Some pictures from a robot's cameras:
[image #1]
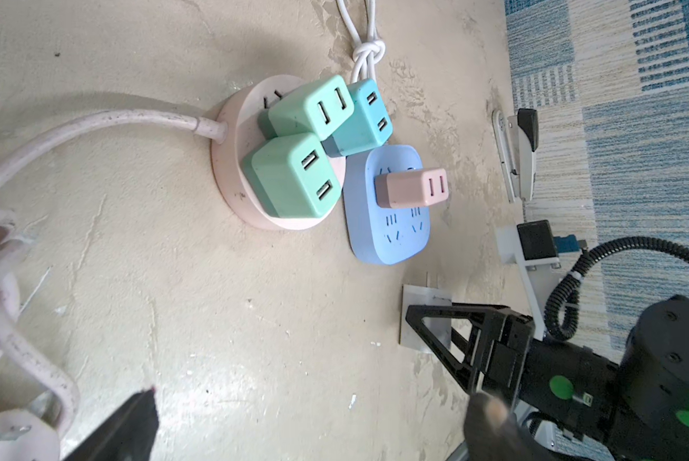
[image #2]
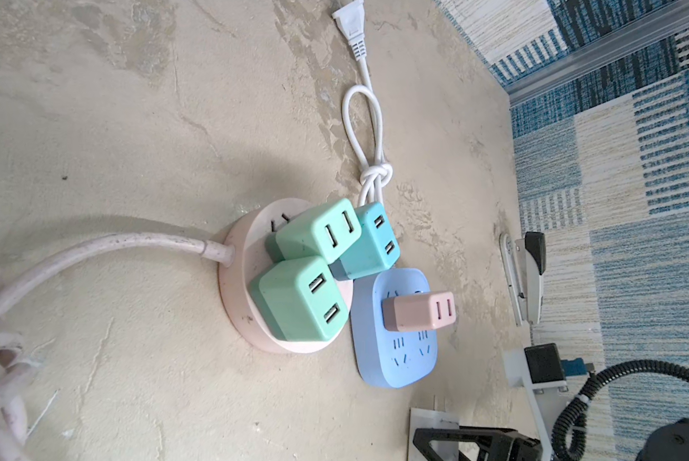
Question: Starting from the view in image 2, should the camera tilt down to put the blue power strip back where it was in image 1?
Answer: Yes

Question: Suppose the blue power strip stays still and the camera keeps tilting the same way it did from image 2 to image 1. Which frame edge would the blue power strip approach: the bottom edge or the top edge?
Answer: The top edge

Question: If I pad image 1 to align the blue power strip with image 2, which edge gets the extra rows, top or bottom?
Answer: Top

